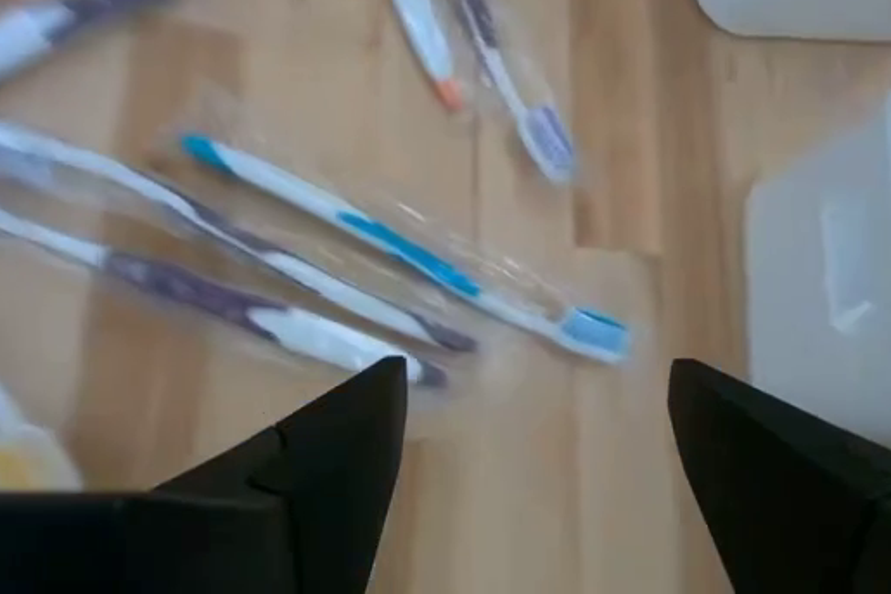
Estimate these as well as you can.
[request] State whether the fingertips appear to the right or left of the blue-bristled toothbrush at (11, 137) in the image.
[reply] Right
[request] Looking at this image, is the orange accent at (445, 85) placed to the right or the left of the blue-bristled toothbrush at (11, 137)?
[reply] Right
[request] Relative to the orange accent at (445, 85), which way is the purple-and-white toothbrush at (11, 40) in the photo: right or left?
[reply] Left
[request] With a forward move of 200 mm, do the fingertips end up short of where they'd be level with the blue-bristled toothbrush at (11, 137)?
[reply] No
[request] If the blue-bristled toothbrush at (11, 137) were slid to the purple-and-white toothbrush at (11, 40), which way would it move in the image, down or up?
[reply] Up
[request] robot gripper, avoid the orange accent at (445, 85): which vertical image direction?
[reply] Down
